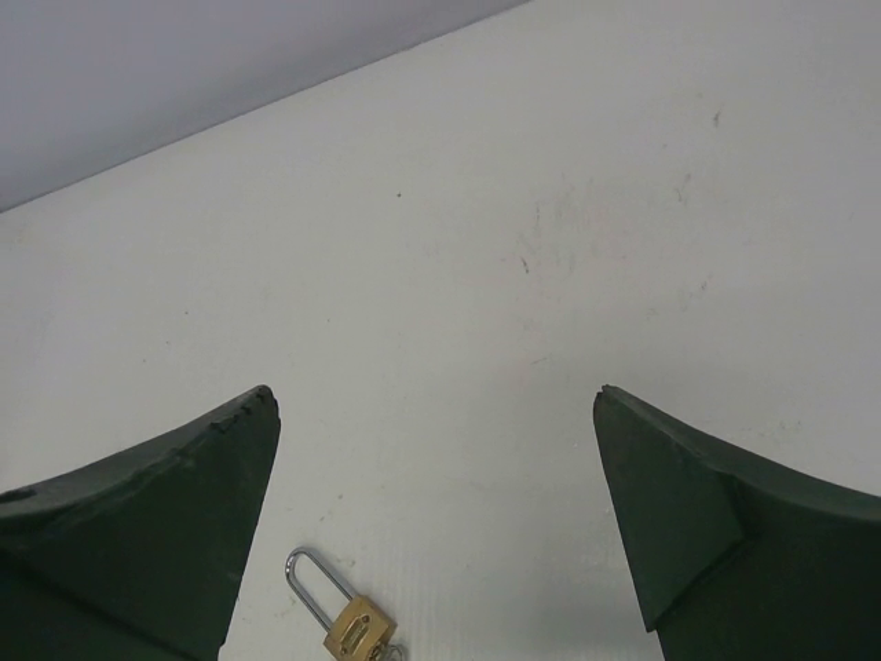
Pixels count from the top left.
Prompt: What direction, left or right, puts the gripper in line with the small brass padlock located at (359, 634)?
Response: Left.

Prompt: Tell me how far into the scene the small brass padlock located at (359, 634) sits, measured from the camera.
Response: 26.7 centimetres.

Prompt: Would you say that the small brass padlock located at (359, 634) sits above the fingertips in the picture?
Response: No.

